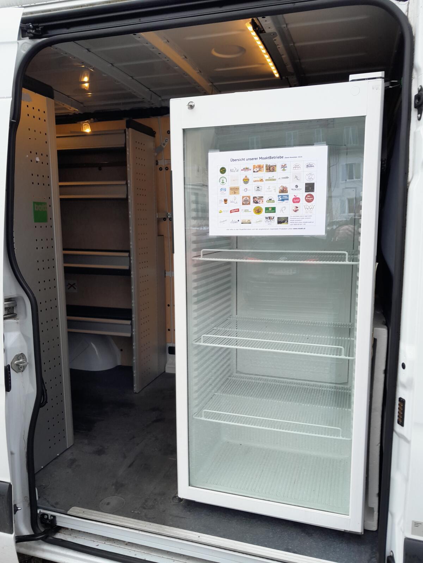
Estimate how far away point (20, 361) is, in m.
1.60
